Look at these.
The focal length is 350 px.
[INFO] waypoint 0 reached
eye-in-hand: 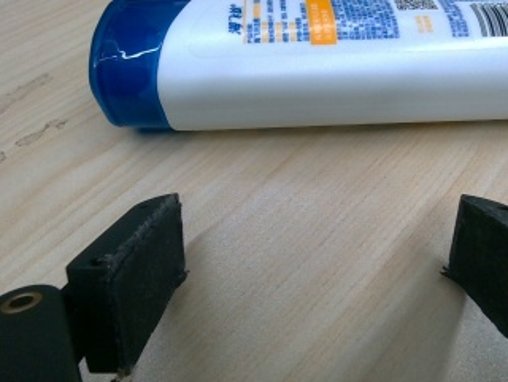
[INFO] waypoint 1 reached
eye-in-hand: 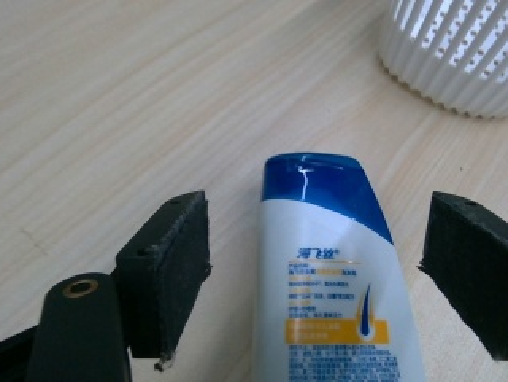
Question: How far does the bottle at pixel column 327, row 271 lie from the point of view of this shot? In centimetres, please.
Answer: 11.6 centimetres

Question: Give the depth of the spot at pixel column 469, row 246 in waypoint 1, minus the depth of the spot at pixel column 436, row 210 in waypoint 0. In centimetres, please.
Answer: -3.2 centimetres

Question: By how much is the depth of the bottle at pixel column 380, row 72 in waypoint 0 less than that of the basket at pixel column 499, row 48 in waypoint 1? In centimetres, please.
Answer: 3.9 centimetres

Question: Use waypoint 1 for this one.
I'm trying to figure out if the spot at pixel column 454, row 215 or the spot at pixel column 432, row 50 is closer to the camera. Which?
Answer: the spot at pixel column 454, row 215

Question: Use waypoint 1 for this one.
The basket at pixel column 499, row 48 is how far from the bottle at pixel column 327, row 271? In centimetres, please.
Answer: 12.4 centimetres

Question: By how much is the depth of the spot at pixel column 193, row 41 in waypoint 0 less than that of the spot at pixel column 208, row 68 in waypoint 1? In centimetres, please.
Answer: 9.8 centimetres

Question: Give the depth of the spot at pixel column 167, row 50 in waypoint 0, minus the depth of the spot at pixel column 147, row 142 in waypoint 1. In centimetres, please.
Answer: -7.7 centimetres

